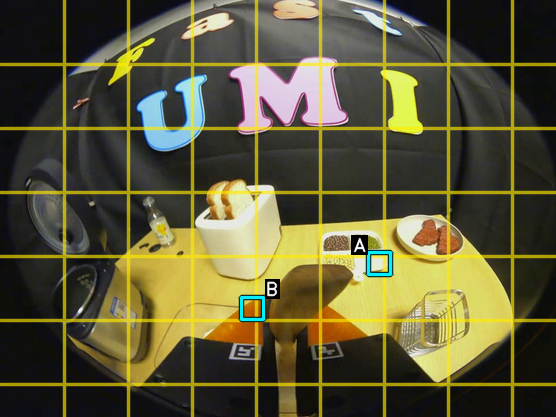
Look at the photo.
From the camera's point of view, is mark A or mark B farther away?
Mark A

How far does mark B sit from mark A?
34.2 centimetres

